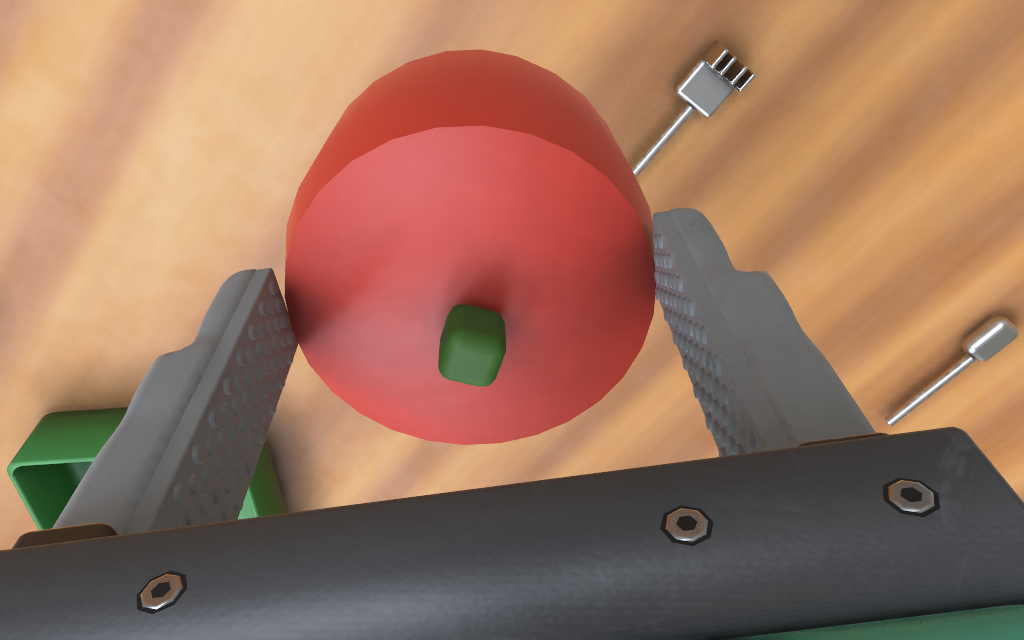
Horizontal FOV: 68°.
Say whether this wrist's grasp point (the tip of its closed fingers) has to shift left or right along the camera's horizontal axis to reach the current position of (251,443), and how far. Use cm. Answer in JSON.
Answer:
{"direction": "left", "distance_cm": 3.7}

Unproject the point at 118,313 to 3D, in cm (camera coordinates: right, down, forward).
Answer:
(-23.7, -0.4, 45.9)

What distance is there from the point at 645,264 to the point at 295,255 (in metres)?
0.073

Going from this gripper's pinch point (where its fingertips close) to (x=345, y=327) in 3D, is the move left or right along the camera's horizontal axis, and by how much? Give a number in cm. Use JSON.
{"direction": "left", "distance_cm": 2.5}

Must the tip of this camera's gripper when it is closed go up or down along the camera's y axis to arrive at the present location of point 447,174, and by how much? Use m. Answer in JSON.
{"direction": "up", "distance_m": 0.019}

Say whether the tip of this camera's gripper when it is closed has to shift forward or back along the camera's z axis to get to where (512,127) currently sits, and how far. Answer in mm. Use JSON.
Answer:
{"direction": "back", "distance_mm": 19}

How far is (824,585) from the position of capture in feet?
0.210

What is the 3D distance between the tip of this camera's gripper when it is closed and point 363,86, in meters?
0.264

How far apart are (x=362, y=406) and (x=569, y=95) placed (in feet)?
0.284

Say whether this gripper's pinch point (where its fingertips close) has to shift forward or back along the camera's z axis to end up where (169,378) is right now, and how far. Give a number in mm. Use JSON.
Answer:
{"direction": "back", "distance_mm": 37}

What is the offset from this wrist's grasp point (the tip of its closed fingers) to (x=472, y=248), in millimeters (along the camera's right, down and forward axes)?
(2, -5, -15)

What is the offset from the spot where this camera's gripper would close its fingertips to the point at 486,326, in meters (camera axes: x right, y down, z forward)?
(0.004, 0.010, -0.016)

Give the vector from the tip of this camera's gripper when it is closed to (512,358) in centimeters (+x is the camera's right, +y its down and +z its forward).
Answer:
(0.9, 1.7, -0.1)

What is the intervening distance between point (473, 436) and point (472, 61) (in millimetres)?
88

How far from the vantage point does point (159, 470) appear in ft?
0.358

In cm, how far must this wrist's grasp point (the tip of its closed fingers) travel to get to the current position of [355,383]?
3.5

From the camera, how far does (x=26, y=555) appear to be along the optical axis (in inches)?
3.14

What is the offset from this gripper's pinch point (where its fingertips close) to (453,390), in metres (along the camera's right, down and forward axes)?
(-0.004, 0.024, 0.003)

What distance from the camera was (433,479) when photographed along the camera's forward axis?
549 mm

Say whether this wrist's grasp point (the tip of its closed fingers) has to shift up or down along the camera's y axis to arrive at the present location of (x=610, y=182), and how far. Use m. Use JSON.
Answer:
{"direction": "up", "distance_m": 0.019}
